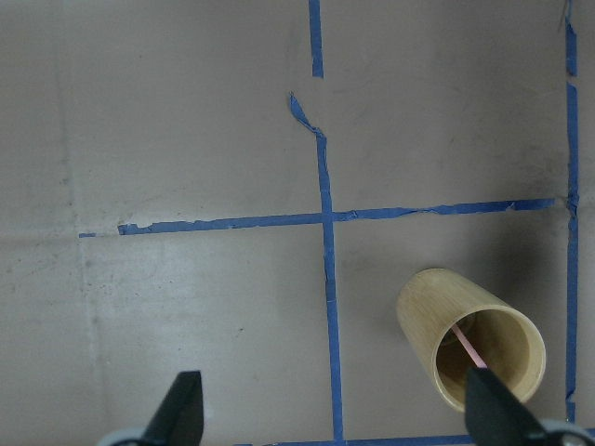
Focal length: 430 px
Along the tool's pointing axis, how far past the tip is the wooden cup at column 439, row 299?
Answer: Roughly 18.1 centimeters
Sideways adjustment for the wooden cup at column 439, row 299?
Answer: 9.9 centimeters right
